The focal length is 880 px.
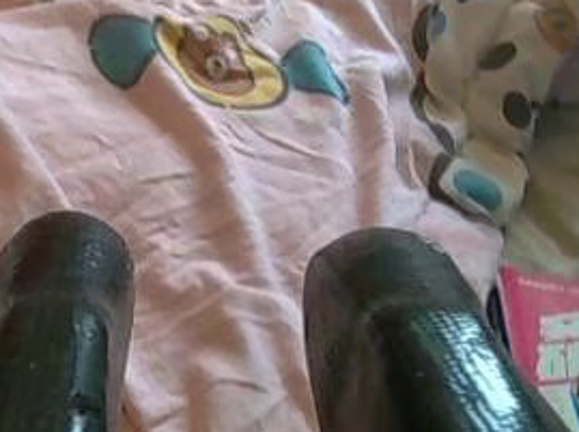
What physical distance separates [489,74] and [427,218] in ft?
0.384

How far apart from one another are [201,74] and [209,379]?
18.6cm

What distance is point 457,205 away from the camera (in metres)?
0.473

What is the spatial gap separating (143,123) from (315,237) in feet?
0.323

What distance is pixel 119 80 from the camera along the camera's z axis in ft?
1.423

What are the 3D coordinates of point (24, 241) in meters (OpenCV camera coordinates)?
(-0.030, 0.003, 0.095)

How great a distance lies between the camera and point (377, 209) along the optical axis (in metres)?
0.433

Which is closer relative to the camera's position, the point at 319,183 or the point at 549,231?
the point at 319,183

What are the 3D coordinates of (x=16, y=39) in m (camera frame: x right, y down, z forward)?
(-0.141, -0.091, 0.435)

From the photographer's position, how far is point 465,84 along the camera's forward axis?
52.3cm

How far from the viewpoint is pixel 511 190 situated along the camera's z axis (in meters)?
0.489

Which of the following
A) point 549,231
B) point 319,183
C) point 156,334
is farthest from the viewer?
point 549,231

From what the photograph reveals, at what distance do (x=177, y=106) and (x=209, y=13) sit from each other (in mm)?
88

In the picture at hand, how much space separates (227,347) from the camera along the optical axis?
342 millimetres

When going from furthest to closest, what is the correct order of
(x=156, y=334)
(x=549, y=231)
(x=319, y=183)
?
(x=549, y=231)
(x=319, y=183)
(x=156, y=334)

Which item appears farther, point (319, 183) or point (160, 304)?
point (319, 183)

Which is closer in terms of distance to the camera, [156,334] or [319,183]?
[156,334]

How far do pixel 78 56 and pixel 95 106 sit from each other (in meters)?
0.043

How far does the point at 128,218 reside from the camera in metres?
0.371

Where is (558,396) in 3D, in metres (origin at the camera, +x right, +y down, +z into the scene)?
(0.113, 0.078, 0.393)

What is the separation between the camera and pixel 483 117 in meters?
0.515

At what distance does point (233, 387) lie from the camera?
0.330 meters
